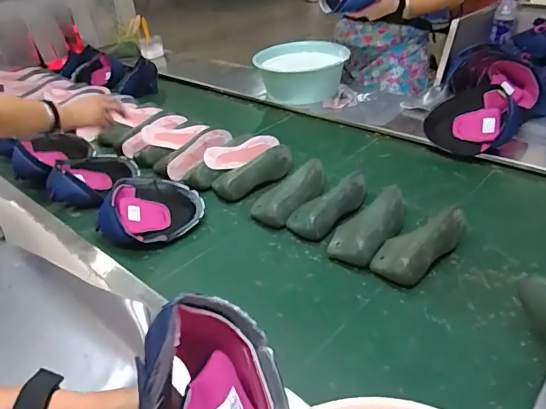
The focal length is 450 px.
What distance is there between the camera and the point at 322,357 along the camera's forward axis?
2.177 ft

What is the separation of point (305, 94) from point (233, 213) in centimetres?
65.3

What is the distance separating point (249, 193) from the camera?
42.03 inches

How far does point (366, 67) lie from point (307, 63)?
0.216 metres

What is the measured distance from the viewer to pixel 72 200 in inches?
40.95

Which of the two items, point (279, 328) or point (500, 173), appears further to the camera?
point (500, 173)

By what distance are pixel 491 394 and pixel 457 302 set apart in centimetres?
17.6

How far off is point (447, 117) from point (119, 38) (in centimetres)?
169.1

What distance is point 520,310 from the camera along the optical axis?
28.54 inches

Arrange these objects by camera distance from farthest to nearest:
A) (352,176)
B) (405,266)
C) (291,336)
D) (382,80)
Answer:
(382,80) > (352,176) > (405,266) > (291,336)

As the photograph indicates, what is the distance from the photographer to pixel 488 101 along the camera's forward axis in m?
1.146

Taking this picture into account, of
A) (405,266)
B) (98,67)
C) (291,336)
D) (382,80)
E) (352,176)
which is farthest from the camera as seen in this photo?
(98,67)

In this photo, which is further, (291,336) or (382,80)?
(382,80)

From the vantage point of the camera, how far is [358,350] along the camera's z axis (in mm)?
671

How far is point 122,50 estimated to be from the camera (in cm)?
218.4

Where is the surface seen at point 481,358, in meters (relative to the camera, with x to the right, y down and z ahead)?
(0.297, 0.221, 0.657)

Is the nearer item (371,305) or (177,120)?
(371,305)

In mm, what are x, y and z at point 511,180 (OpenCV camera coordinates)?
(545, -56, 1051)

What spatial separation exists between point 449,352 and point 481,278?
193 millimetres

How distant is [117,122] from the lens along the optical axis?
4.477 ft

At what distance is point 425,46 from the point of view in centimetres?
161.7

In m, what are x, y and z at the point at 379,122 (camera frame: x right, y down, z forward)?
(0.316, -0.244, 1.348)

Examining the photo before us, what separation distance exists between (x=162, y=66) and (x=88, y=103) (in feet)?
3.422
